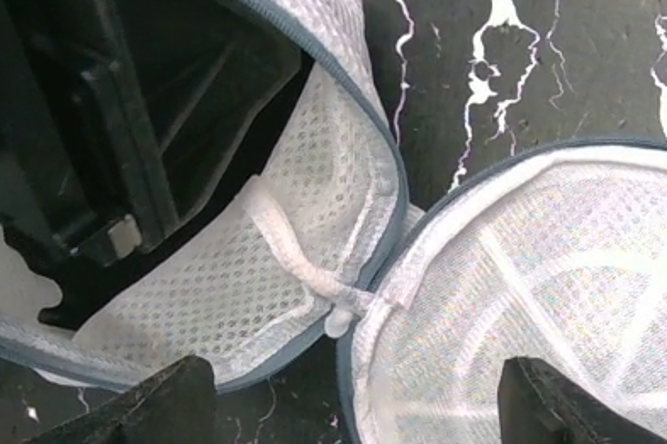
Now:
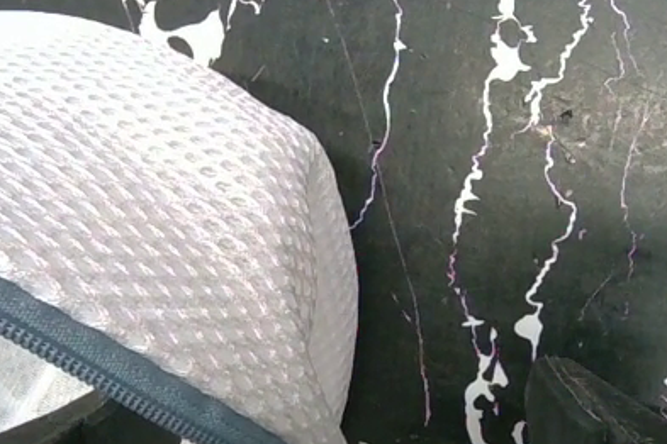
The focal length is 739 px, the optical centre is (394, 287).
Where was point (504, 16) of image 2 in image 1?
[478, 60]
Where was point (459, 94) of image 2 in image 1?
[448, 115]
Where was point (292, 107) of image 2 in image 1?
hidden
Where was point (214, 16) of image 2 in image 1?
hidden
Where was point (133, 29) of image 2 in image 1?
hidden
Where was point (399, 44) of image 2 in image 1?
[405, 85]
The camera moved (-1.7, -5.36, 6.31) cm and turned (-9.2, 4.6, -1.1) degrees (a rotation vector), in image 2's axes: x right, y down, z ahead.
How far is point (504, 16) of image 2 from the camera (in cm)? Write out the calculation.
In image 1: (478, 60)
Lens distortion: small
Corrected for the turn = (478, 60) rotated by (9.2, -4.6, 1.1) degrees = (427, -75)
Shift in y = -75 - 16 = -91 px
Pixels from centre = -75 - 287 = -362 px
Depth = (focal length · move down - pixels from centre · move ahead) / shift = (739 · (-5.36) - (-362) · 6.31) / (-91) = (-3961.04 - (-2284.22)) / (-91) = -1676.82 / (-91) = 18.4 cm
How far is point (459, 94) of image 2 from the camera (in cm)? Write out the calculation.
In image 1: (448, 115)
Lens distortion: small
Corrected for the turn = (448, 115) rotated by (9.2, -4.6, 1.1) degrees = (394, -15)
Shift in y = -15 - 94 = -109 px
Pixels from centre = -15 - 287 = -302 px
Depth = (focal length · move down - pixels from centre · move ahead) / shift = (739 · (-5.36) - (-302) · 6.31) / (-109) = (-3961.04 - (-1905.62)) / (-109) = -2055.42 / (-109) = 18.9 cm
